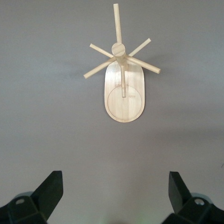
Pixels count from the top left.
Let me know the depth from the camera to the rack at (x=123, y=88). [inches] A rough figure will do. 22 inches
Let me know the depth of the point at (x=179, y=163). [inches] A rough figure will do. 25 inches
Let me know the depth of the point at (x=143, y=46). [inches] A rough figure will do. 17 inches
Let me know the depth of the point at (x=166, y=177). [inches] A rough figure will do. 26 inches
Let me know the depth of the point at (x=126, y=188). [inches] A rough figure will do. 26 inches
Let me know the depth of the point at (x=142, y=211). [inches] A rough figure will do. 27 inches
